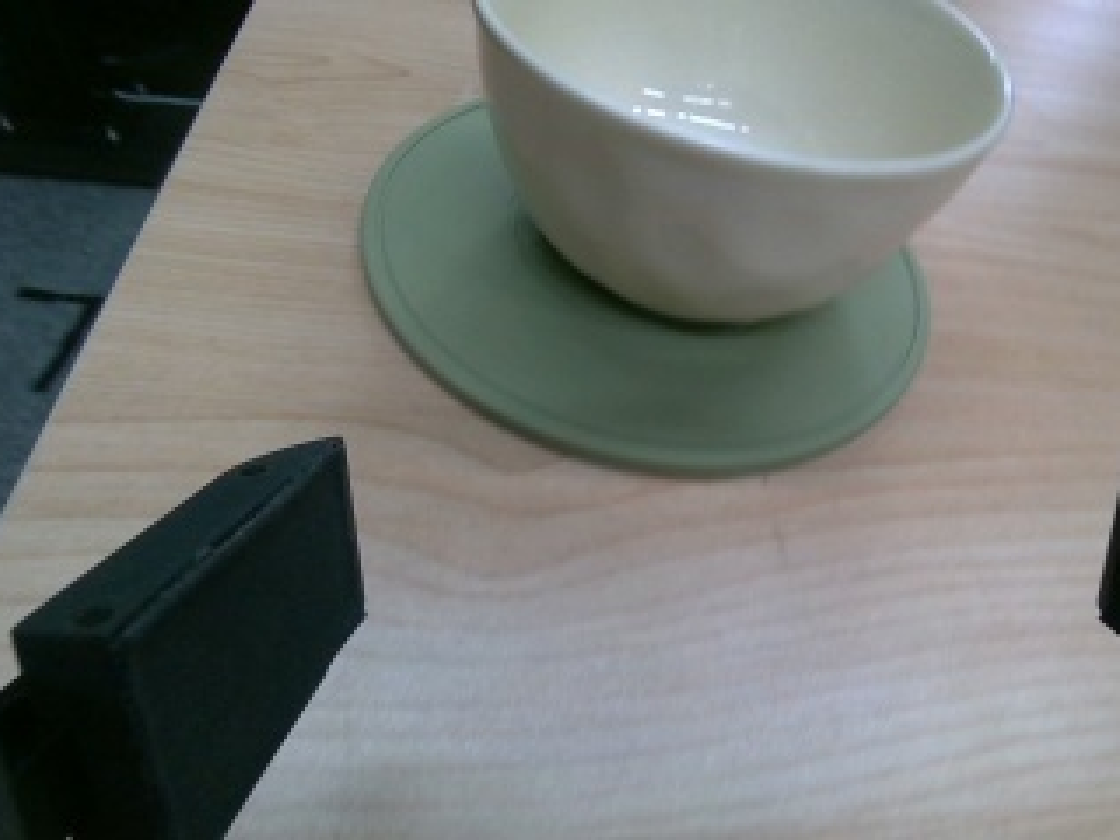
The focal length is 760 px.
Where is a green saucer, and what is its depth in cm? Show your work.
Pixel: (659, 393)
Edge pixels: (363, 222), (891, 407)
Size in pixels = √((891 − 363)² + (407 − 222)²) = 559 px
Real size ≈ 14.3 cm
Depth = focal length × real size / size in pixels = 760 × 14.3 / 559 = 19.4 cm
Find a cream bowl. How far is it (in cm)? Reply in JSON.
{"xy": [649, 124], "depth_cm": 13.1}
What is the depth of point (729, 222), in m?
0.145
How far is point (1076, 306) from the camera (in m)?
0.241
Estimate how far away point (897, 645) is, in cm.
15.5
